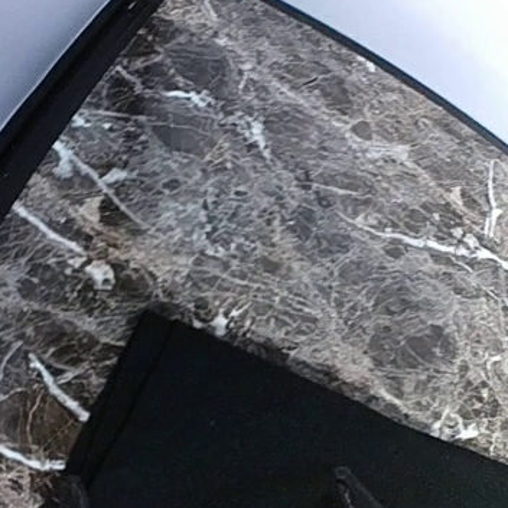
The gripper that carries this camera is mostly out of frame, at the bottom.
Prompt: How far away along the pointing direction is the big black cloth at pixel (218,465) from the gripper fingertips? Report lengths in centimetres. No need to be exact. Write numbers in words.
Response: ten centimetres

